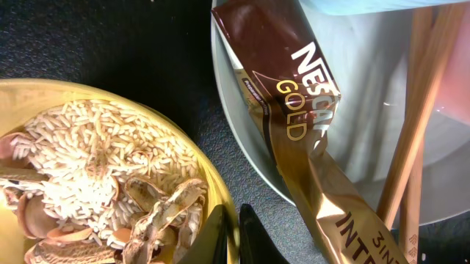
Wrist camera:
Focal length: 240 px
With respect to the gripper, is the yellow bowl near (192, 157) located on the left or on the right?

left

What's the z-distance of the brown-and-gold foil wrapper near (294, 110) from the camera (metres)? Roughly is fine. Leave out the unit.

0.10

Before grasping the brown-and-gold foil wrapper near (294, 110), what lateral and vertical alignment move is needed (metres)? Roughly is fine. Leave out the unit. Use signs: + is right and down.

[0.03, -0.04]

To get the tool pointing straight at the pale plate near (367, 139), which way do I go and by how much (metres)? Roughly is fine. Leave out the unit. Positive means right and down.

[0.07, -0.01]

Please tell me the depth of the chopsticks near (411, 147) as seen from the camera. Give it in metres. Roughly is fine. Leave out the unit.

0.10

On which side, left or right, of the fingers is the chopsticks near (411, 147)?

right

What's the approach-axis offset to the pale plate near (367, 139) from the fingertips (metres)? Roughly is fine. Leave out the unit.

0.05

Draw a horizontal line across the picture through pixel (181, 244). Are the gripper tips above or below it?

above

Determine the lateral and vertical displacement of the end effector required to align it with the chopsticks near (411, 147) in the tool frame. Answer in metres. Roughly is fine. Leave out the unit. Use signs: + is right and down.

[0.08, -0.02]

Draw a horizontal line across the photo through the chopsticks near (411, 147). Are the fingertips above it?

no

